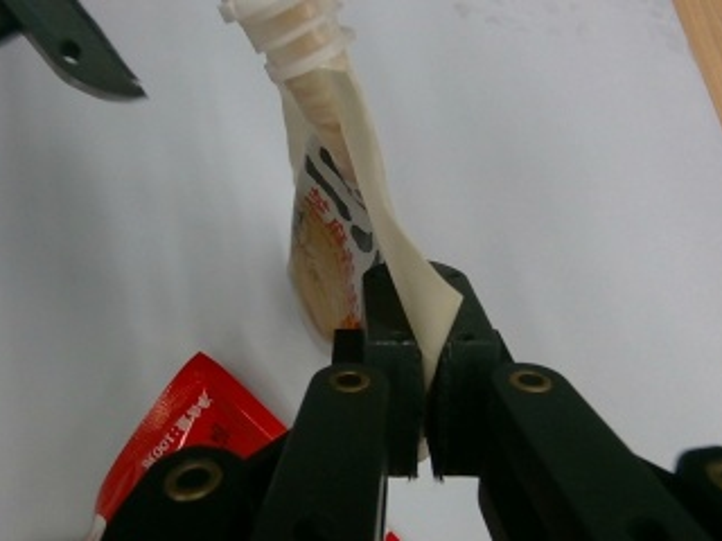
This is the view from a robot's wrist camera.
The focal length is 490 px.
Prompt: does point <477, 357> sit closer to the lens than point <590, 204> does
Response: yes

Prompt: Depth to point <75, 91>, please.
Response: 10.1 in

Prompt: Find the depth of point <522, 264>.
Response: 11.3 in

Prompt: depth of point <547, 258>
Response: 11.5 in

